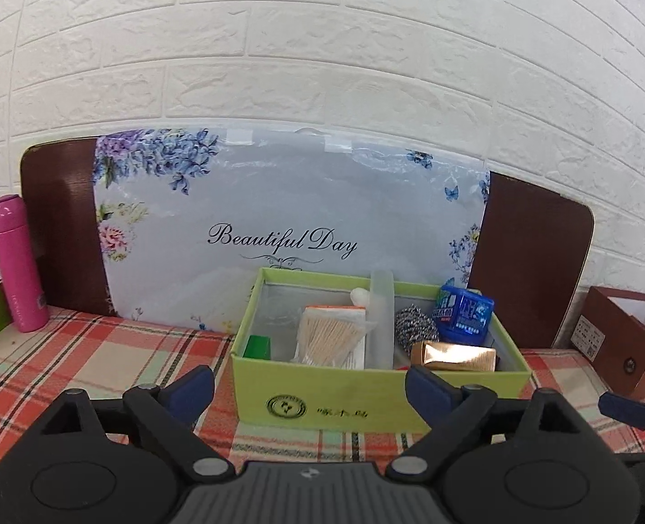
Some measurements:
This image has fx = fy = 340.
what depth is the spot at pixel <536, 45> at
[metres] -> It's roughly 0.308 m from the lens.
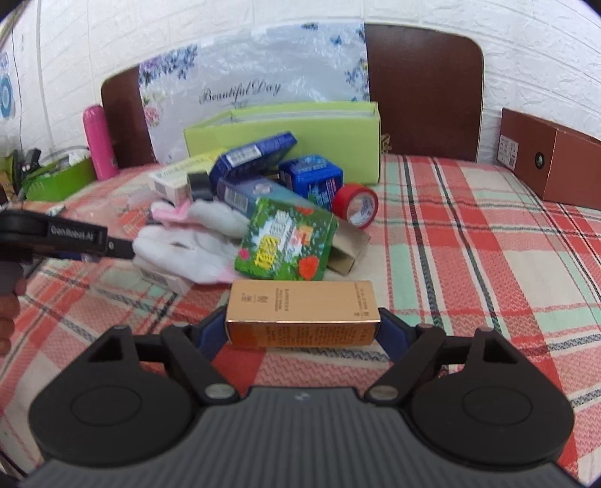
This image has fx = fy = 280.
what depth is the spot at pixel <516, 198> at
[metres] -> It's roughly 0.296 m from the lens.
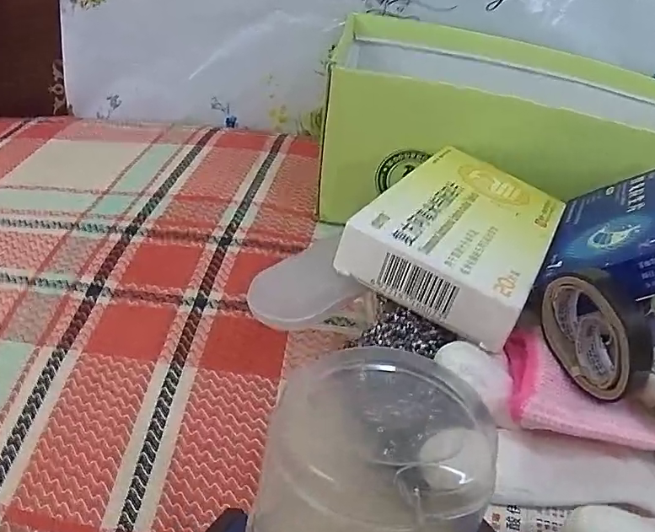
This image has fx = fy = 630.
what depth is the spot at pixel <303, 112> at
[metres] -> It's roughly 0.463 m from the lens.
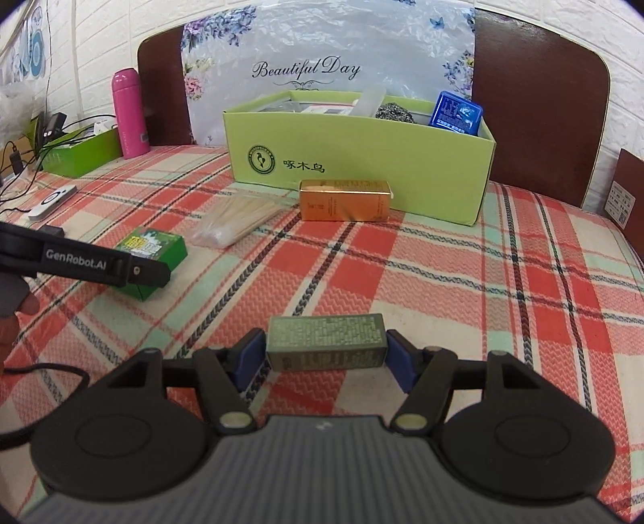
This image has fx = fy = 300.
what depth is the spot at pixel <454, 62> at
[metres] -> It's roughly 0.294 m from the lens.
